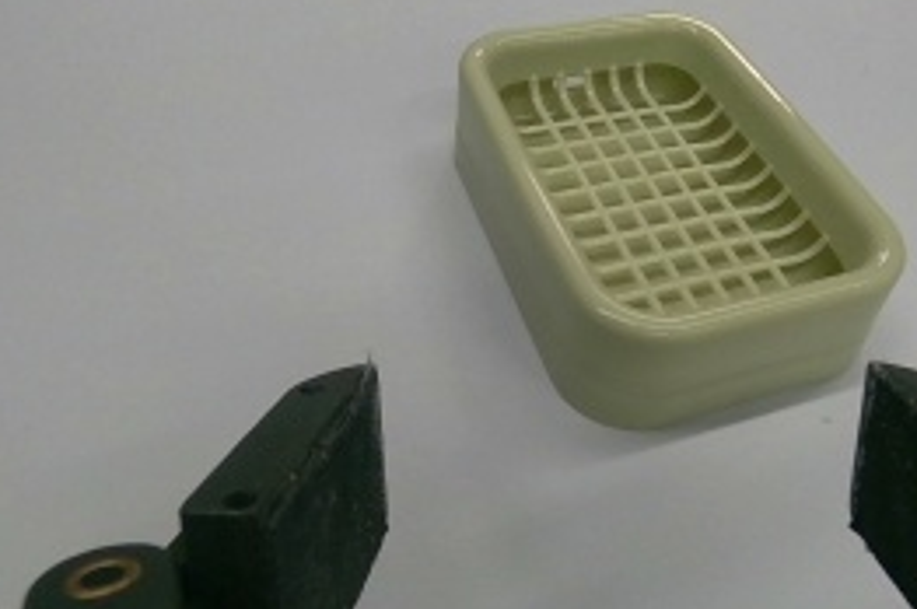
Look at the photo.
Query: Not the length, the width: how wide is the soap dish at (677, 215)?
Result: 8.9 cm
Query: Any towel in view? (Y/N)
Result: N
